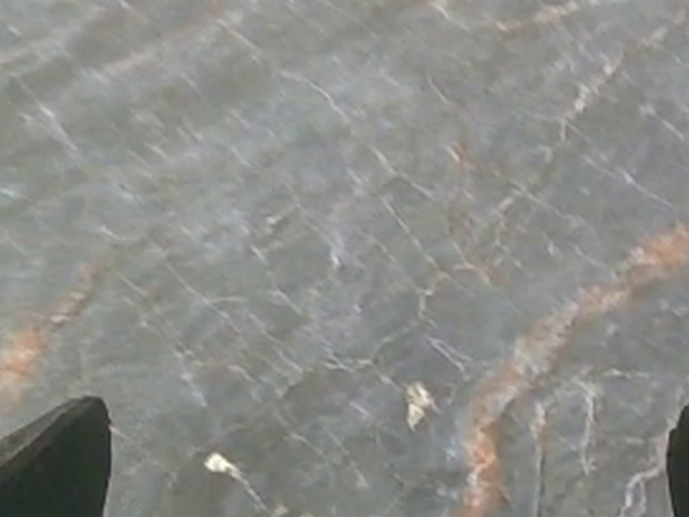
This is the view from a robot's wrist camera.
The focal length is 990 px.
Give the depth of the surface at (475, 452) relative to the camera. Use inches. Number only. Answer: 9.0
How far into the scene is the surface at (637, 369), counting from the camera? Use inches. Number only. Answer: 9.4
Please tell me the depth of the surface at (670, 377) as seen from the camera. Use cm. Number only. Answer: 23.8
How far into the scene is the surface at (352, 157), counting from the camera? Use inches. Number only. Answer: 10.6
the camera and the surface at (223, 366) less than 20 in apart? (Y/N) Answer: Y.
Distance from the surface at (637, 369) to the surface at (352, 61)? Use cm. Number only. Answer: 11.9
